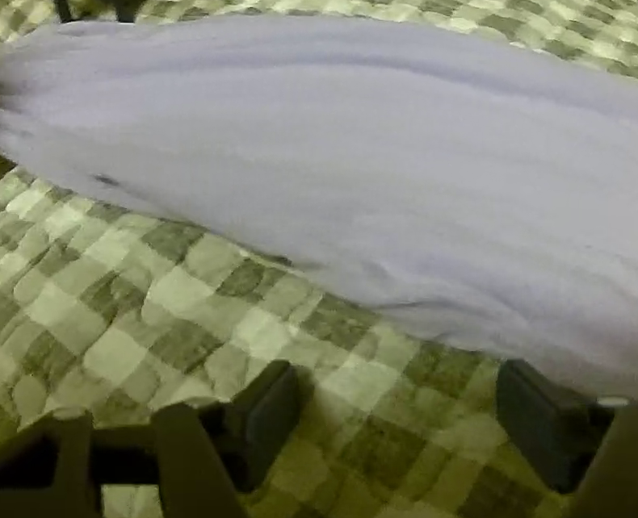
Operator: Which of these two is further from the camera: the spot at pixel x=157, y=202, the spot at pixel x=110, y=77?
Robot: The spot at pixel x=110, y=77.
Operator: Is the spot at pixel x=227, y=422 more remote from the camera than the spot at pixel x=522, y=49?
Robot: Nope.
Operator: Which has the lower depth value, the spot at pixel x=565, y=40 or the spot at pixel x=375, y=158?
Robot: The spot at pixel x=375, y=158.
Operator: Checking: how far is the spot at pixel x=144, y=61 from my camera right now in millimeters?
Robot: 279 mm.
